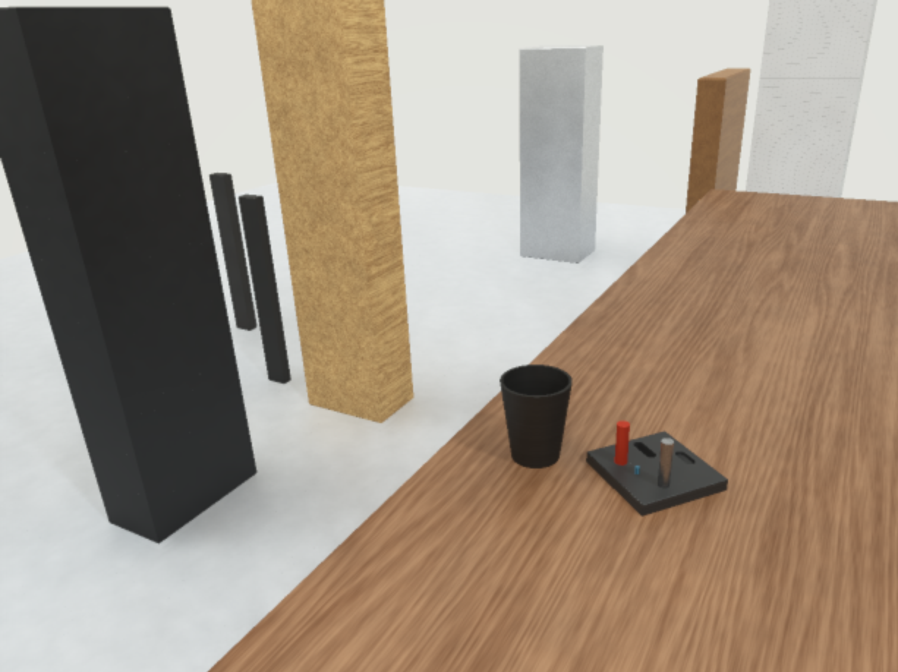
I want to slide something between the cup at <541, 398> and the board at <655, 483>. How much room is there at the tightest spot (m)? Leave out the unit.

0.024

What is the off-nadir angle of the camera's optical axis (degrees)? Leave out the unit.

67

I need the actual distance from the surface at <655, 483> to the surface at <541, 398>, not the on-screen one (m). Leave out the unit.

0.125

